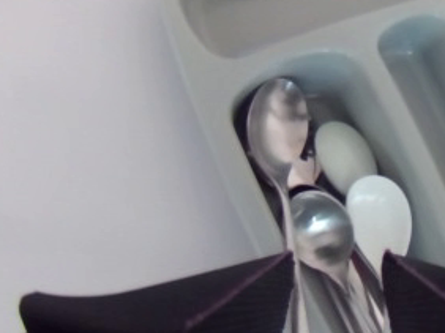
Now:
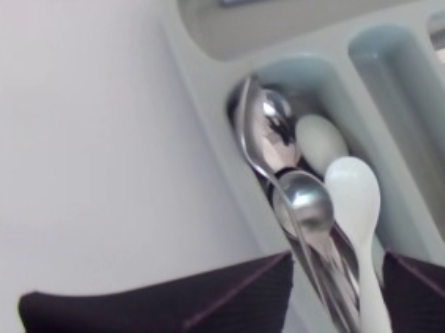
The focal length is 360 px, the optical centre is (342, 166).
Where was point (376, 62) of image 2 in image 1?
[410, 60]
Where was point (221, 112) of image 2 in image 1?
[227, 114]
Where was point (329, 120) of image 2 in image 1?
[353, 127]
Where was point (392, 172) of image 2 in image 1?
[424, 188]
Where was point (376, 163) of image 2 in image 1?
[406, 177]
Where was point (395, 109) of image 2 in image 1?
[431, 115]
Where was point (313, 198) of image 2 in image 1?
[332, 223]
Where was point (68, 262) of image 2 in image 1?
[60, 280]
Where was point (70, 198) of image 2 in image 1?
[61, 209]
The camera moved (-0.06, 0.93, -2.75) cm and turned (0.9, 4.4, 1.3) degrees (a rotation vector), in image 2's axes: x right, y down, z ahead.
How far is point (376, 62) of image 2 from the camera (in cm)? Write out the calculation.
In image 1: (410, 60)
Lens distortion: too large to triangulate
Estimated depth ≈ 20.7 cm
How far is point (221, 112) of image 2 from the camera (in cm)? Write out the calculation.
In image 1: (227, 114)
Lens distortion: too large to triangulate
Estimated depth ≈ 15.5 cm
